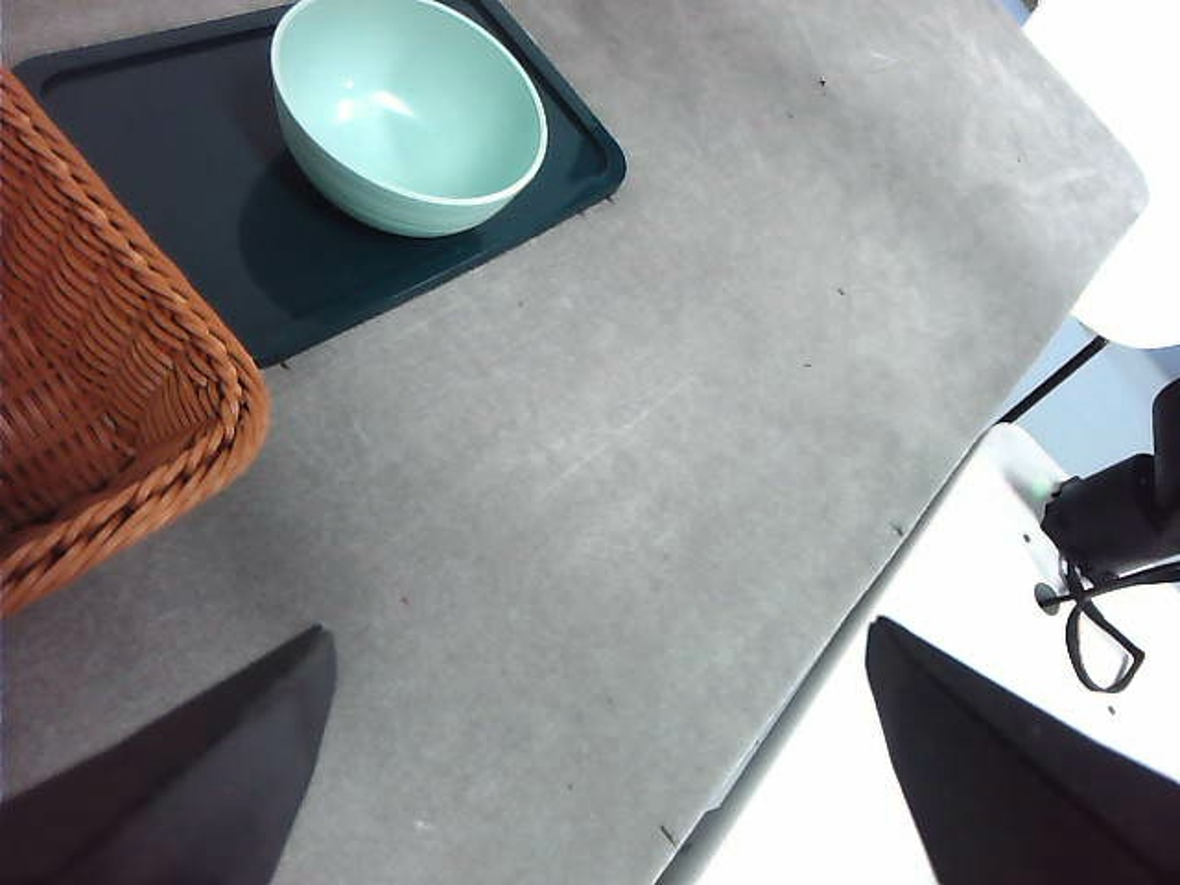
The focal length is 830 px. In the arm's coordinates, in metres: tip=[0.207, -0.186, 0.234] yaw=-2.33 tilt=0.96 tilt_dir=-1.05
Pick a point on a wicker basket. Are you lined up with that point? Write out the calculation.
Wicker basket: at (133, 401)
Going straight down, the gripper lands at: (374, 827)
Offset right in the picture ~ -0.106 m
Offset up in the picture ~ 0.128 m
Picture right, in the arm's axes = (cos(yaw), sin(yaw)) = (cos(-2.33), sin(-2.33)) = (-0.688, -0.725)
Picture up, in the arm's axes = (-sin(yaw), cos(yaw)) = (0.725, -0.688)
Move = offset right * picture right + offset up * picture up = -0.106 * (-0.688, -0.725) + 0.128 * (0.725, -0.688) = (0.166, -0.011) m
Goal = tip + move = (0.207, -0.186) + (0.166, -0.011) = (0.373, -0.197) m
Distance to move = sqrt(0.166**2 + (-0.011)**2) = 0.166 m
Lined up (within 0.02 m)? 0.166 >= 0.02, so no
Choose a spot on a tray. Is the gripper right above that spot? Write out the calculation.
Tray: at (170, 111)
Going straight down, the gripper lands at: (374, 827)
Offset right in the picture ~ -0.132 m
Offset up in the picture ~ 0.281 m
Picture right, in the arm's axes = (cos(yaw), sin(yaw)) = (cos(-2.33), sin(-2.33)) = (-0.688, -0.725)
Picture up, in the arm's axes = (-sin(yaw), cos(yaw)) = (0.725, -0.688)
Move = offset right * picture right + offset up * picture up = -0.132 * (-0.688, -0.725) + 0.281 * (0.725, -0.688) = (0.295, -0.098) m
Goal = tip + move = (0.207, -0.186) + (0.295, -0.098) = (0.502, -0.284) m
Distance to move = sqrt(0.295**2 + (-0.098)**2) = 0.311 m
Lined up (within 0.02 m)? 0.311 >= 0.02, so no
